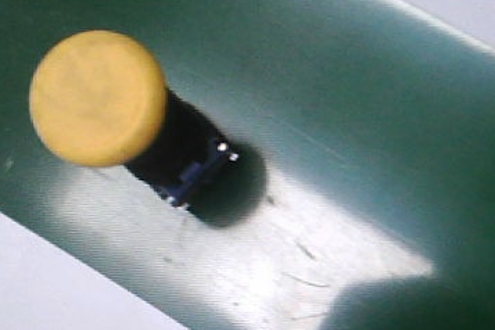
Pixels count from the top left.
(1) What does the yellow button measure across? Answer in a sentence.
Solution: It measures about 35mm.
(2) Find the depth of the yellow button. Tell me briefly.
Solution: Roughly 172mm.
